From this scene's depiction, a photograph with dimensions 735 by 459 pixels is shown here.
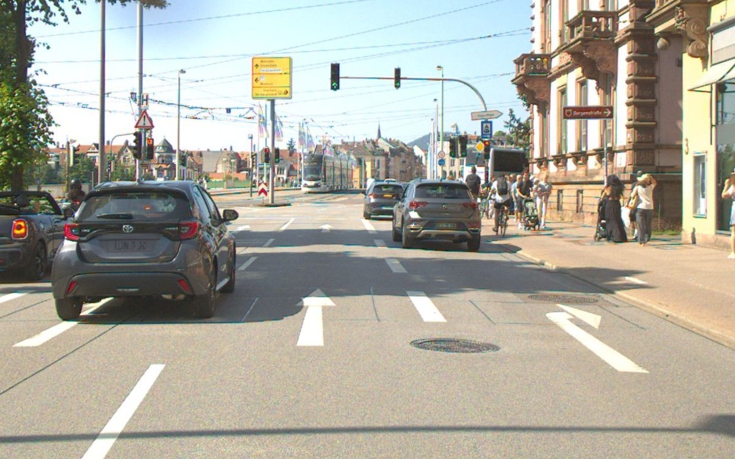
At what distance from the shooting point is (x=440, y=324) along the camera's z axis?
1067 cm

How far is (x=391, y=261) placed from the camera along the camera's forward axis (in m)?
18.9

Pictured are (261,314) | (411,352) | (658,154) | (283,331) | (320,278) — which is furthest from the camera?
(658,154)

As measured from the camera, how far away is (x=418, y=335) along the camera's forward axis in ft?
32.0

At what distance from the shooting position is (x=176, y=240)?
10.3m

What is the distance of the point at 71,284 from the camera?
9960 mm

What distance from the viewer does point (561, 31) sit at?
38536 millimetres

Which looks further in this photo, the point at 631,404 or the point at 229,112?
the point at 229,112

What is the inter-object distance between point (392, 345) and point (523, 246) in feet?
48.0

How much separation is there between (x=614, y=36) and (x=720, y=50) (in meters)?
8.92

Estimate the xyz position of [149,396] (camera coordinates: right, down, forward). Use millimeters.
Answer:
(-1499, 1098, 6892)

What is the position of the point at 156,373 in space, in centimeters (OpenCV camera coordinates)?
(-163, 106, 775)

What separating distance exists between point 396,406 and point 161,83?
35516mm

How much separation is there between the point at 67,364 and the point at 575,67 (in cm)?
3022

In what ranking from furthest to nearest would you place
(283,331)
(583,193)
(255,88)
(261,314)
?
(255,88) → (583,193) → (261,314) → (283,331)

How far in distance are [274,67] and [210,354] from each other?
49098 mm

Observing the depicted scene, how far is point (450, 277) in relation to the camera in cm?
1585

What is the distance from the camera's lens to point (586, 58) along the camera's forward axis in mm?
32409

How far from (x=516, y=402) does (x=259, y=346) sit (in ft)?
9.32

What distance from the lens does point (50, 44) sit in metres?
26.0

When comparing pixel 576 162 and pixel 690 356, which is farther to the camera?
pixel 576 162

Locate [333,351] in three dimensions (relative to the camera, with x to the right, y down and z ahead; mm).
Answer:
(-298, 1009, 8738)

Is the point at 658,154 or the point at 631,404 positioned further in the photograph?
the point at 658,154
